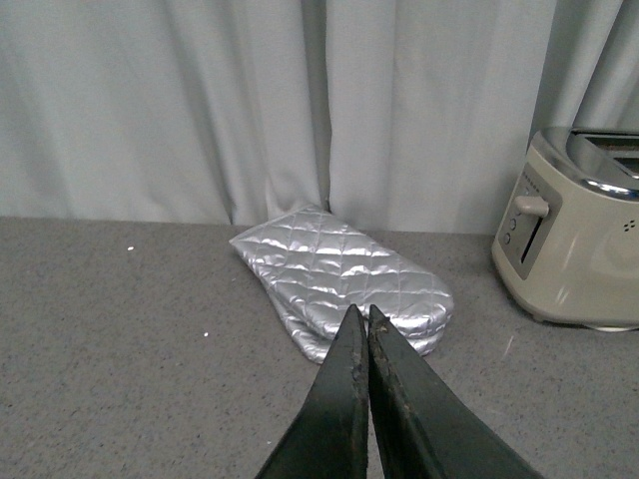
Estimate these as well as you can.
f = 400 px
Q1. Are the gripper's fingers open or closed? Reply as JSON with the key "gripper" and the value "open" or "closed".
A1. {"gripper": "closed"}

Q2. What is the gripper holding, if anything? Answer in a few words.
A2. Nothing

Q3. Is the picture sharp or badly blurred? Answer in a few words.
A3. Fairly sharp

Q4. Depth of the silver oven mitt located at x=340, y=273 from the viewer? Give it in m.
A4. The camera sees the silver oven mitt located at x=340, y=273 at a depth of 0.477 metres.

